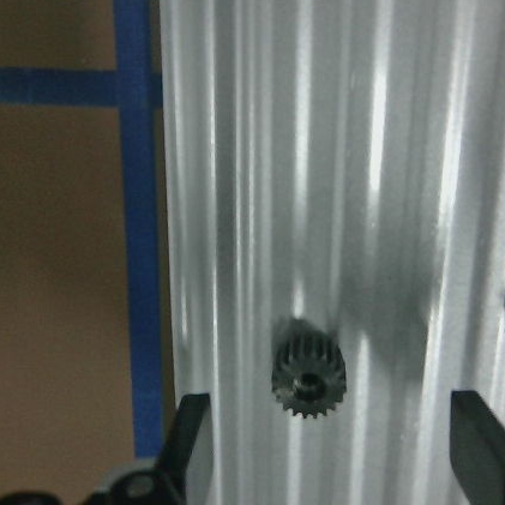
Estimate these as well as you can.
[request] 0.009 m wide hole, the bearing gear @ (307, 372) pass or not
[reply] no
